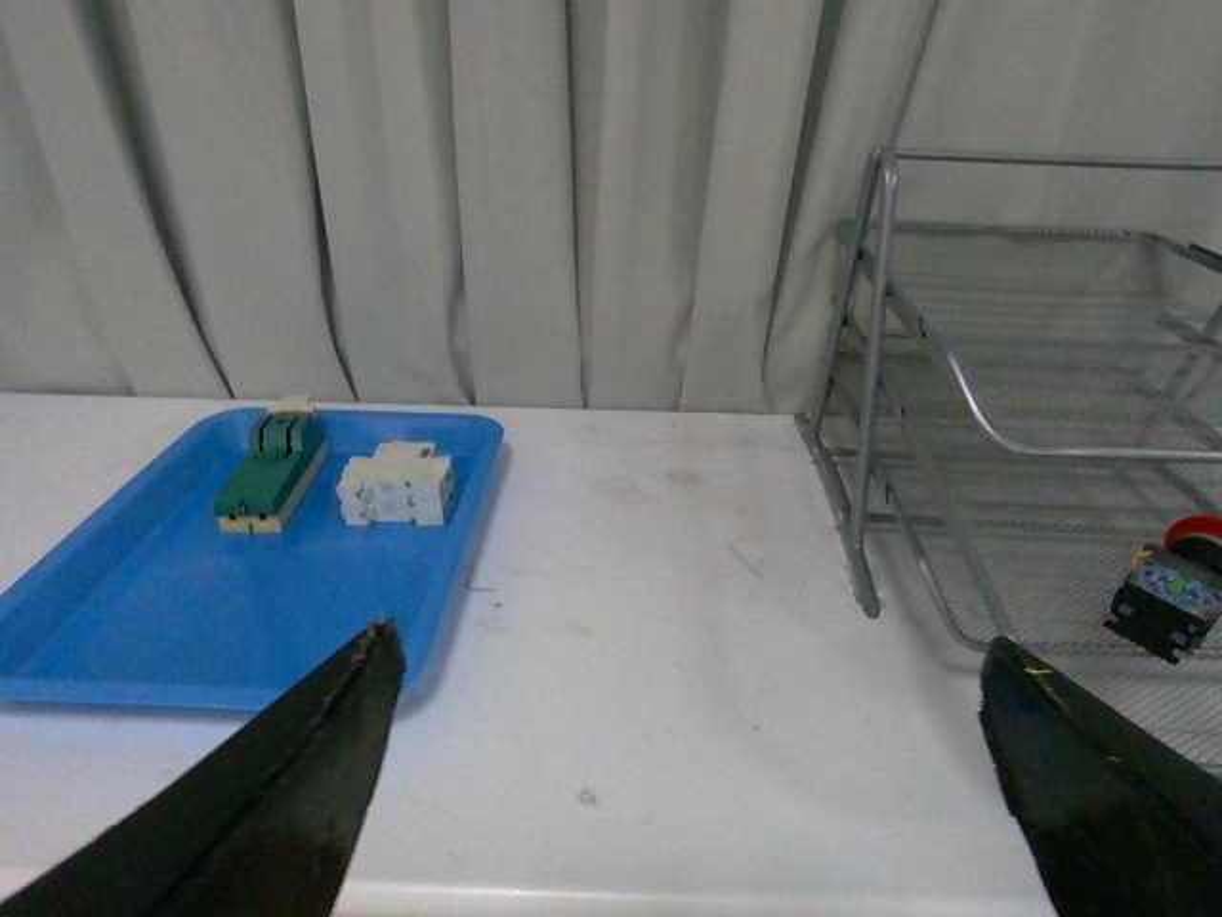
- Determine the physical width of the white terminal block at (401, 482). Round it. Answer in a sentence.
- I'd put it at 8 cm.
- Please report the distance between the lens and the white terminal block at (401, 482). Round it. Tell me briefly.
- Roughly 55 cm.
- how far is it the blue plastic tray at (155, 610) to the white terminal block at (401, 482)
Round it. Tell me briefly.
- About 18 cm, straight-line.
